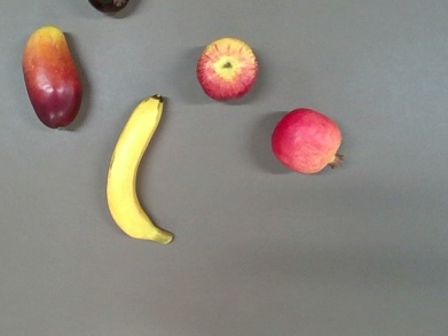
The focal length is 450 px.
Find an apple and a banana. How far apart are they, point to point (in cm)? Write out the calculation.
Apple: at (228, 62), depth ≈ 50.5 cm
Banana: at (128, 216), depth ≈ 57.8 cm
Difference across the image ≈ 21.3 cm
Depth difference = 57.8 - 50.5 = 7.3 cm
Straight-line distance = √(difference across the image² + depth difference²) = √(21.3² + 7.3²) = 22.5 cm
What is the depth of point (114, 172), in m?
0.566
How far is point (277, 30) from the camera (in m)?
0.550
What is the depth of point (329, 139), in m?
0.506
